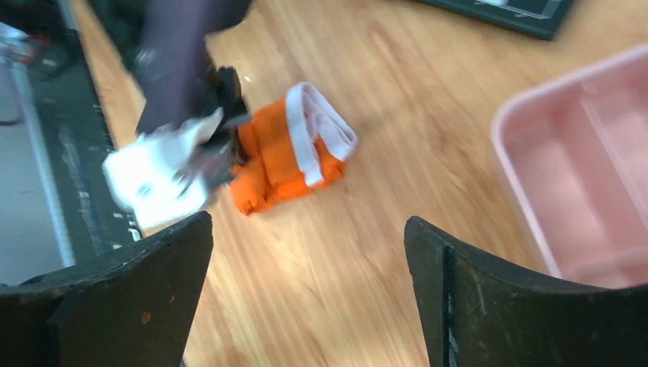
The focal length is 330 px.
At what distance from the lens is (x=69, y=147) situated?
464mm

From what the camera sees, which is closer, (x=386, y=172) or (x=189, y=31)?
(x=189, y=31)

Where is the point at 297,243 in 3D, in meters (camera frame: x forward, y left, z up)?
(0.346, 0.024, -0.065)

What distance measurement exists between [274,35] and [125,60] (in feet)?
0.673

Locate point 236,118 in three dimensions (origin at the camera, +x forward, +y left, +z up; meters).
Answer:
(0.227, 0.058, 0.043)

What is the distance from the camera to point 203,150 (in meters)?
0.188

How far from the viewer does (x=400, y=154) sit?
0.320 metres

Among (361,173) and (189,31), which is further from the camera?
(361,173)

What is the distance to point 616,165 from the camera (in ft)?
0.800

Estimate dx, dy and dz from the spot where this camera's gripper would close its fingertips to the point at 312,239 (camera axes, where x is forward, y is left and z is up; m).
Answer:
(0.192, 0.003, -0.042)

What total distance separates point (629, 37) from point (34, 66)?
2.414ft

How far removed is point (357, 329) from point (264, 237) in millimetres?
135

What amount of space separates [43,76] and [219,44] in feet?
1.024

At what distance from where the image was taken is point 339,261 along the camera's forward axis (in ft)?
1.084

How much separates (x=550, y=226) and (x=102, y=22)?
14.01 inches

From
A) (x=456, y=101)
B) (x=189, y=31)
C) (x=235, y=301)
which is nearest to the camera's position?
(x=189, y=31)

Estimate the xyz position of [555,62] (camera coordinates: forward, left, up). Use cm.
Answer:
(28.3, -20.4, 10.4)

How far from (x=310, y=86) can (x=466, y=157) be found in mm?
166

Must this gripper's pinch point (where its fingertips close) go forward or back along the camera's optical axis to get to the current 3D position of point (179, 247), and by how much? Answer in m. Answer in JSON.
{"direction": "back", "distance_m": 0.035}

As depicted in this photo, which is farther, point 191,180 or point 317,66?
point 317,66

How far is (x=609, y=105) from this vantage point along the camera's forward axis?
0.871 ft

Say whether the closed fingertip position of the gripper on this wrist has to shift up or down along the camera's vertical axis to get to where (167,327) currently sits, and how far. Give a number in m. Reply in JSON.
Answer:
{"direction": "down", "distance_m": 0.030}

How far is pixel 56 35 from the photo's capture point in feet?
1.603

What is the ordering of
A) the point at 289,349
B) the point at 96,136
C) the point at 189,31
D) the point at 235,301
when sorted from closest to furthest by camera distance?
the point at 189,31 → the point at 289,349 → the point at 235,301 → the point at 96,136

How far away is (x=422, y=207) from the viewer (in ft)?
1.015

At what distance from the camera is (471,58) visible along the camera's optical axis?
305 millimetres

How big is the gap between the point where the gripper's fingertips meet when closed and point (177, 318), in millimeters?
64
